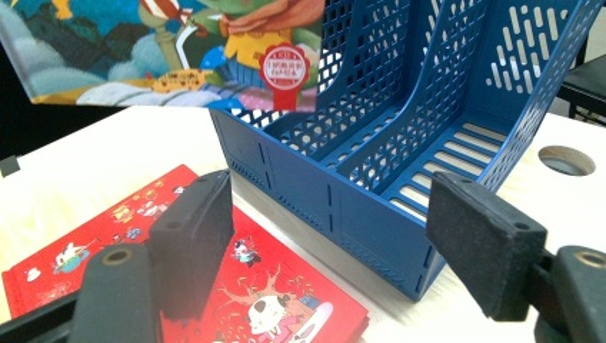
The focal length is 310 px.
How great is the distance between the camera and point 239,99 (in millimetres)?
237

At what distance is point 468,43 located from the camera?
1.029ft

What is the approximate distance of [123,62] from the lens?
8.67 inches

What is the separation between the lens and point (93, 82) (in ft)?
0.741

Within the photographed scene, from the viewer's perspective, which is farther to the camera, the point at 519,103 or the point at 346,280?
the point at 519,103

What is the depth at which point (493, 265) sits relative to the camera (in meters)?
0.071

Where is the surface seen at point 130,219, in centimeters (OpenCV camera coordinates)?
(-15.9, 4.4, 28.8)

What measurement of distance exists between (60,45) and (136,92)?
0.177ft

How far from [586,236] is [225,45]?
33.5cm

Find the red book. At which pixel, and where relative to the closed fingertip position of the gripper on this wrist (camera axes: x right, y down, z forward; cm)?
(286, 300), offset (-1.9, 8.0, 9.9)

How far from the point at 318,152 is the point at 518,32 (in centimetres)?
23.9

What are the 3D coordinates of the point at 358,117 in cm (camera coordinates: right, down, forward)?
(6.9, -6.6, 37.9)

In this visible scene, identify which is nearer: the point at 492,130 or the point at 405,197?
the point at 405,197

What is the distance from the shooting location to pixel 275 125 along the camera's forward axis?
0.940ft

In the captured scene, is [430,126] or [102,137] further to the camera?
[102,137]

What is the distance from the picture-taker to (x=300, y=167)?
0.812 feet

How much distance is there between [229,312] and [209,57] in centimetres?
17.8

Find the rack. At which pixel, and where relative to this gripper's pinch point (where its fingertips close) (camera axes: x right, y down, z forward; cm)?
(399,143), offset (8.3, -3.5, 17.9)

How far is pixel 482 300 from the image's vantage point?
7.6 centimetres
